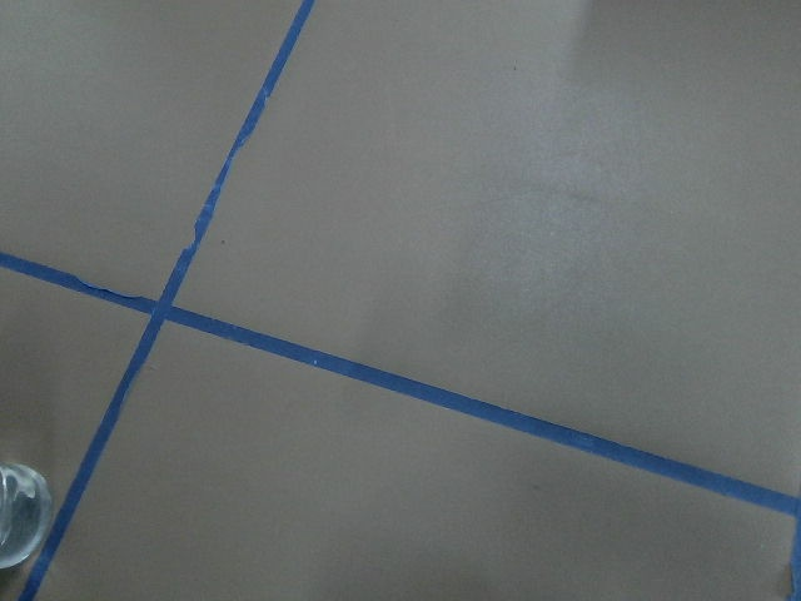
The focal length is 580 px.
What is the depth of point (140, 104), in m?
0.443
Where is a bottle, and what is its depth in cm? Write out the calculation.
Location: (26, 503)
Endpoints: (26, 466), (26, 559)
Span in pixels = 559 - 466 = 93 px
Actual span ~ 5.4 cm
Distance from the camera = focal length * actual span / span in pixels = 580 * 5.4 / 93 = 33.7 cm
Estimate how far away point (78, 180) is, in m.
0.426
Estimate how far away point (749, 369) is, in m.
0.337
